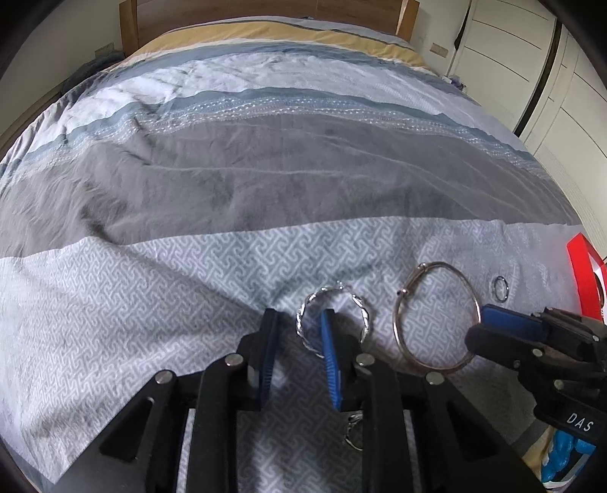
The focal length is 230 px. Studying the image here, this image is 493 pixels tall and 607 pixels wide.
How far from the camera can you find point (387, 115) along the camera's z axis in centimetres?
25.3

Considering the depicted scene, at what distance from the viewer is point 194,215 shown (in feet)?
0.408

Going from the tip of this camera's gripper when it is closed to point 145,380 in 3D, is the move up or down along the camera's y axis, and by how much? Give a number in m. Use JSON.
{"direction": "down", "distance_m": 0.020}

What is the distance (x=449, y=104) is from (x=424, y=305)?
573 millimetres

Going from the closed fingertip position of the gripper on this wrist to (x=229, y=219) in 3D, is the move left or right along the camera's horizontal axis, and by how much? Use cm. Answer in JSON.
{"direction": "left", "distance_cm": 3.9}

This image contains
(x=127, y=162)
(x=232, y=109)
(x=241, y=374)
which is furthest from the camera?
(x=232, y=109)

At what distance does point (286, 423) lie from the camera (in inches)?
3.03

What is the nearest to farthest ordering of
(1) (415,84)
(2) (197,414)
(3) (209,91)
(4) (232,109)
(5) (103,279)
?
(2) (197,414), (5) (103,279), (4) (232,109), (3) (209,91), (1) (415,84)

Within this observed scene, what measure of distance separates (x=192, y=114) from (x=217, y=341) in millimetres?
241

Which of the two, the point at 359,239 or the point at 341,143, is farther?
the point at 341,143

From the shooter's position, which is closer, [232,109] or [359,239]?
[359,239]

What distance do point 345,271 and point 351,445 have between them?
0.278 feet

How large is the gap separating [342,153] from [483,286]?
0.483ft

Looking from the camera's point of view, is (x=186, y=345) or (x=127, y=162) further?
(x=127, y=162)

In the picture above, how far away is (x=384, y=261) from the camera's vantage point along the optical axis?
121 mm

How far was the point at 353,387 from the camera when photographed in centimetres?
6.6

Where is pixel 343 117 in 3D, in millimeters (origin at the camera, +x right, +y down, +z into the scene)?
(48, -152, 222)

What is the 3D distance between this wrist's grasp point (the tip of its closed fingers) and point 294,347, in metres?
0.033

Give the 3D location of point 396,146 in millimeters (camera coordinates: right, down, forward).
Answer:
(94, -106, 198)

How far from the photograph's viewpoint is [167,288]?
99 millimetres

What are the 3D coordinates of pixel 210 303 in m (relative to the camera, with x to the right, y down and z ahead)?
(-0.041, 0.022, 0.099)

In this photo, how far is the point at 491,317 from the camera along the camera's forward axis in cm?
10.8

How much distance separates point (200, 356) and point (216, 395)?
0.033 meters

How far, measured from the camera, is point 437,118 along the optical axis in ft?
0.952

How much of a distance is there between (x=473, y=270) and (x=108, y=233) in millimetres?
246

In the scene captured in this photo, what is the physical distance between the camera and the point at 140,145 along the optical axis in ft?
0.547

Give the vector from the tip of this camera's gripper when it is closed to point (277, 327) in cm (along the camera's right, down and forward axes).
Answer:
(-0.9, -0.3, -3.3)
